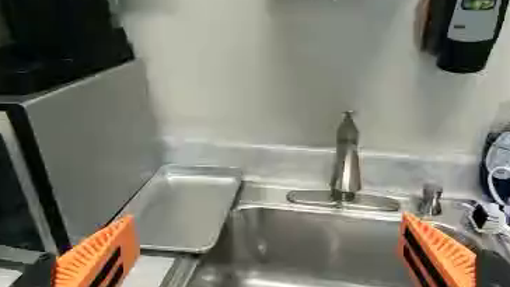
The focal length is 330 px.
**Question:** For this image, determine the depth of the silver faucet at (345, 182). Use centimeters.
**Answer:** 52.6 cm

